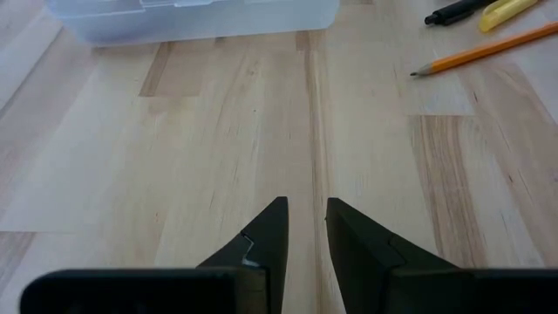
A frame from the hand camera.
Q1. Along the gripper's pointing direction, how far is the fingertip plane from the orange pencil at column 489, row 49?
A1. 120 mm

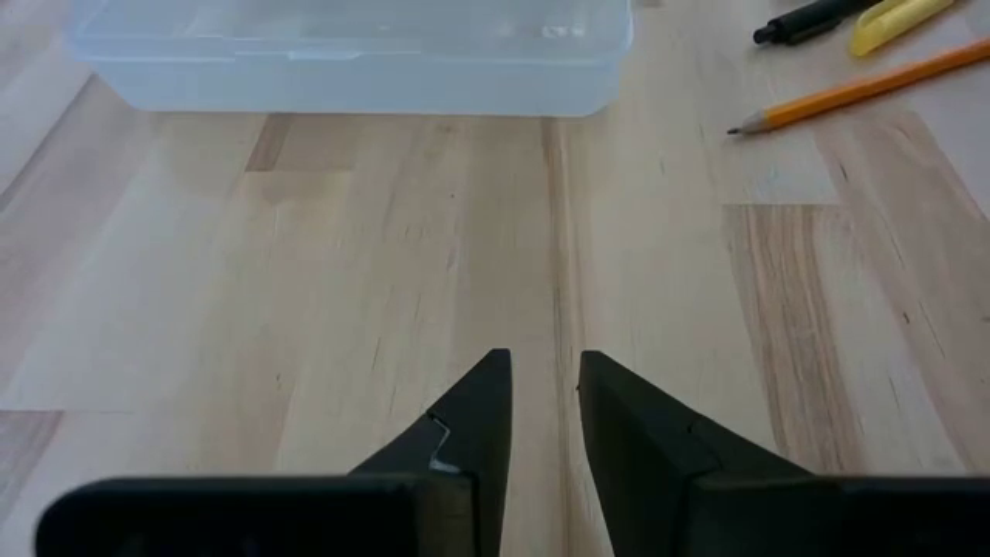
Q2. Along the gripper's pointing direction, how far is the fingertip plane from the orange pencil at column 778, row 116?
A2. 109 mm

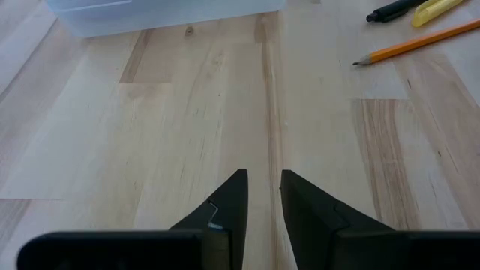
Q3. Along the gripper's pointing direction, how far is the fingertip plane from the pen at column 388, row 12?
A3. 153 mm

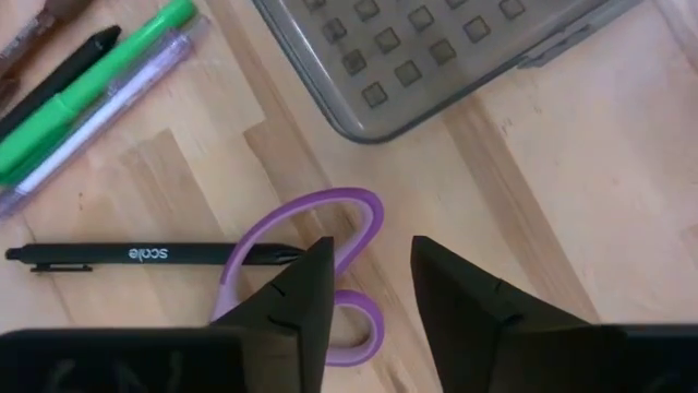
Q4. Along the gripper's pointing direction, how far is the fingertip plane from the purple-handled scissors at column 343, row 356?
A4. 30 mm

